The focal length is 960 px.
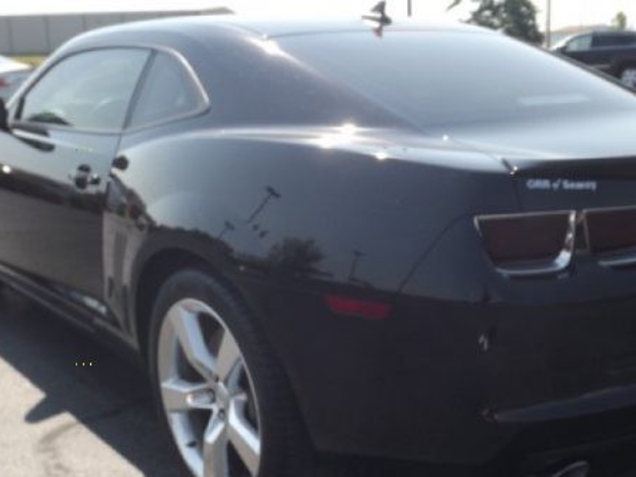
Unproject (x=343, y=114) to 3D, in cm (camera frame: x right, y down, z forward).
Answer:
(8, -36, 284)

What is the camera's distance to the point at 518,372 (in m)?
2.20

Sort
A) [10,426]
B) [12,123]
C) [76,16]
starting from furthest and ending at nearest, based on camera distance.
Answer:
[76,16]
[12,123]
[10,426]

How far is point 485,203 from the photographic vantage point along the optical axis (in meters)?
2.20

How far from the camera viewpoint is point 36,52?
75905 mm

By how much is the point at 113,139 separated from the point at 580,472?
2098mm

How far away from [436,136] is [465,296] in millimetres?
584

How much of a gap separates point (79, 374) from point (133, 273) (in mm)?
1241

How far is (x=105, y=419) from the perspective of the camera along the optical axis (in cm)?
380

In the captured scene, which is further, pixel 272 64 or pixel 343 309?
pixel 272 64

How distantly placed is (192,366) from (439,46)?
148 cm

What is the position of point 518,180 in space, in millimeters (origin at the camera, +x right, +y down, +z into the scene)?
(464, -134, 2217)

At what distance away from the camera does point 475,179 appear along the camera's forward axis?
224 cm

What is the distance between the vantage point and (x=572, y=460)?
2.28 meters

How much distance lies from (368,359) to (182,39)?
1692 millimetres

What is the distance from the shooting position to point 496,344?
7.14 ft

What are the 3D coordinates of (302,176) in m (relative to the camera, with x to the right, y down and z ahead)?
(-0.04, -0.17, 2.61)

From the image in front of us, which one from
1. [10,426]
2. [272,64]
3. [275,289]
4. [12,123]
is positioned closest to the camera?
[275,289]

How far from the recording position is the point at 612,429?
7.47 ft

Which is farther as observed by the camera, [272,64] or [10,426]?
[10,426]

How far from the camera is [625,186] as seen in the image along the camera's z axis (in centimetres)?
229

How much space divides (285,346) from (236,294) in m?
0.27

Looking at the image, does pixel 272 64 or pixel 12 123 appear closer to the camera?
pixel 272 64
